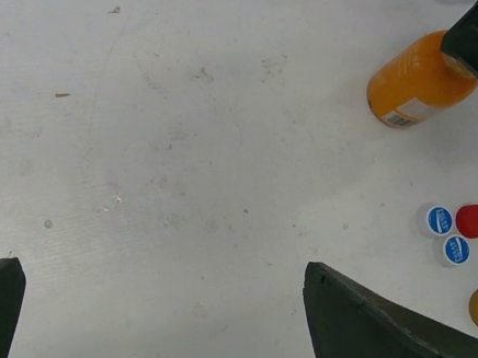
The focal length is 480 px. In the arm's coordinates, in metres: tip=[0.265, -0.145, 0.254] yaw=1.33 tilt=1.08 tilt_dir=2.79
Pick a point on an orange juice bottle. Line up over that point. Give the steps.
Orange juice bottle: pixel (424, 81)
Where the gripper would land: (115, 289)
Offset right in the image ~ 0.237 m
Offset up in the image ~ 0.165 m
Image right, in the arm's axes = (cos(yaw), sin(yaw)) = (cos(1.33), sin(1.33)) = (0.238, 0.971)
Image up, in the arm's axes = (-sin(yaw), cos(yaw)) = (-0.971, 0.238)
Move = offset right * image right + offset up * image up = 0.237 * (0.238, 0.971) + 0.165 * (-0.971, 0.238) = (-0.104, 0.269) m
New position = tip + move = (0.265, -0.145) + (-0.104, 0.269) = (0.161, 0.124) m
Length of the move = sqrt((-0.104)**2 + 0.269**2) = 0.288 m
Lined up to begin with (within 0.02 m)? 0.288 >= 0.02, so no
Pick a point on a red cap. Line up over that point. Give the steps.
Red cap: pixel (473, 216)
Where the gripper would land: (115, 289)
Offset right in the image ~ 0.331 m
Offset up in the image ~ 0.070 m
Image right, in the arm's axes = (cos(yaw), sin(yaw)) = (cos(1.33), sin(1.33)) = (0.238, 0.971)
Image up, in the arm's axes = (-sin(yaw), cos(yaw)) = (-0.971, 0.238)
Move = offset right * image right + offset up * image up = 0.331 * (0.238, 0.971) + 0.070 * (-0.971, 0.238) = (0.011, 0.338) m
New position = tip + move = (0.265, -0.145) + (0.011, 0.338) = (0.276, 0.193) m
Length of the move = sqrt(0.011**2 + 0.338**2) = 0.338 m
Lined up to begin with (within 0.02 m)? 0.338 >= 0.02, so no
